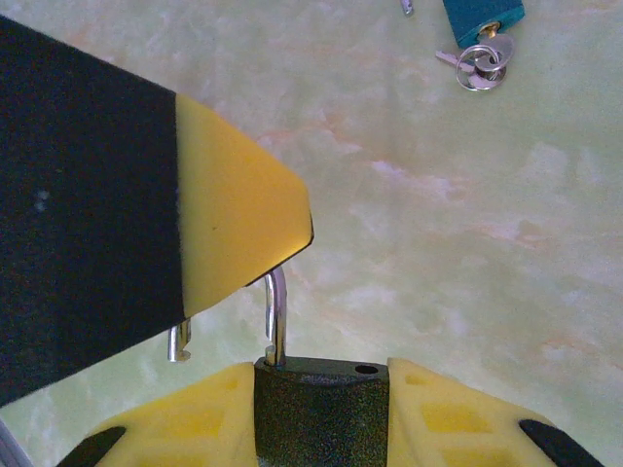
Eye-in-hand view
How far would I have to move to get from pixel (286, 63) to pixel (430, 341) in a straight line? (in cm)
15.0 cm
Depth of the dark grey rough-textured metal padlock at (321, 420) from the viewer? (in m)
0.077 m
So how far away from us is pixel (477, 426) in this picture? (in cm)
6.5 cm
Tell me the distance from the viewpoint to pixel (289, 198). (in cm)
8.2 cm
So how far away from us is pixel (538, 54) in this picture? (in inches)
5.5 in
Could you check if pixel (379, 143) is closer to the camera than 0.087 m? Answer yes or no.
No
